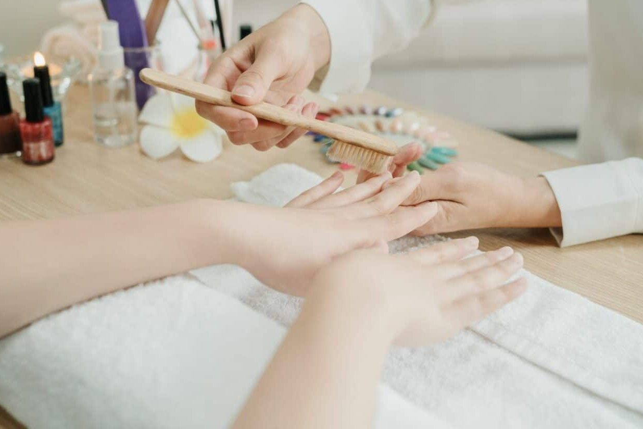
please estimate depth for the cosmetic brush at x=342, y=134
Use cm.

Somewhere near 74.5 cm.

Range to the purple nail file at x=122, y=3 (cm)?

That's 93.2 cm.

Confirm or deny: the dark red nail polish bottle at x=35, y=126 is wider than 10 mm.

Yes

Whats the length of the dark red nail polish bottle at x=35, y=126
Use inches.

That's around 2.7 in.

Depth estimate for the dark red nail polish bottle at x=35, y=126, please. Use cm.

Looks like 87.2 cm.

